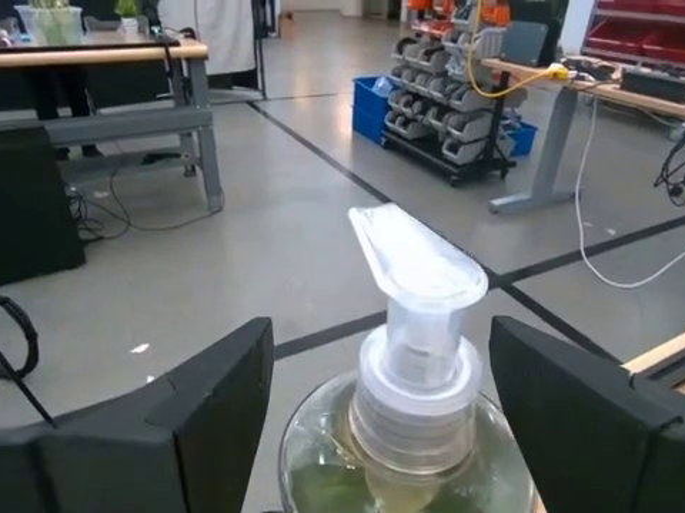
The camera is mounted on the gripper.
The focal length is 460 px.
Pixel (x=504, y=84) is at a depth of 2.59 meters.
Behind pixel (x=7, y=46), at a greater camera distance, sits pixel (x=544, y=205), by 0.94 meters.
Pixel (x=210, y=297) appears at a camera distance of 1.87 meters.
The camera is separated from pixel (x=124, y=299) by 1.84 meters.
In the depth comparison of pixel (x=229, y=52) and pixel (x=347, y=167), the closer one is pixel (x=347, y=167).
